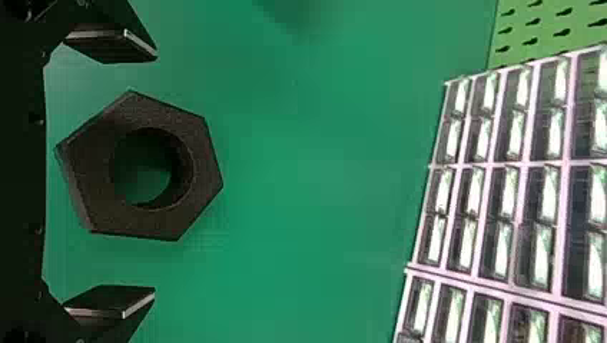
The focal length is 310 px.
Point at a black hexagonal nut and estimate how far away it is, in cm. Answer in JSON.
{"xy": [159, 219], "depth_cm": 19.3}
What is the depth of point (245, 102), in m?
0.29
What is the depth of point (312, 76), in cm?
34.1
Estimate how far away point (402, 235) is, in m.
0.45
